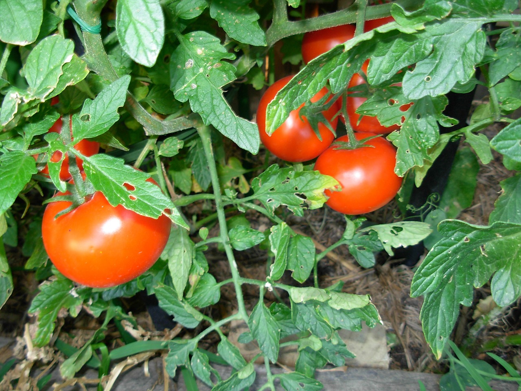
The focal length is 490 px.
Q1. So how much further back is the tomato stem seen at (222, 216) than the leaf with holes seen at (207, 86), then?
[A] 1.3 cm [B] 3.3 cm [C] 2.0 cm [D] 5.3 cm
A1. D

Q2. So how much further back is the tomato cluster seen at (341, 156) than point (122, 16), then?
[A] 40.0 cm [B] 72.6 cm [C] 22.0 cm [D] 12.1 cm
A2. D

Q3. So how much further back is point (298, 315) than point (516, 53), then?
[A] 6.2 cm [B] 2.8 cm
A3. A

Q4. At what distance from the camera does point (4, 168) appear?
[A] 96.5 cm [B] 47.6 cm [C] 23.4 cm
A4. C

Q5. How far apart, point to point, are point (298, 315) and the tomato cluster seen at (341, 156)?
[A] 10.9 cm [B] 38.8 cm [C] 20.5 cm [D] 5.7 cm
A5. A

